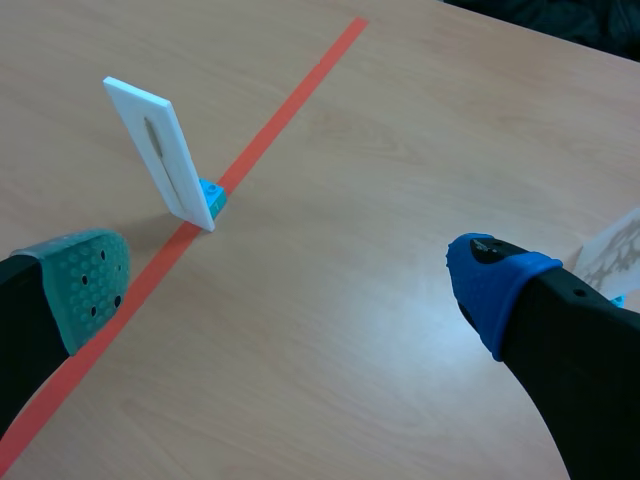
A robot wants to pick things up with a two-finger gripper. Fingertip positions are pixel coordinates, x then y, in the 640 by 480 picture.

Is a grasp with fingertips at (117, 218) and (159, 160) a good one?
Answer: No

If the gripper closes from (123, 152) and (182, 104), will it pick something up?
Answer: Yes

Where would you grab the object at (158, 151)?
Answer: [[107, 112], [197, 143]]

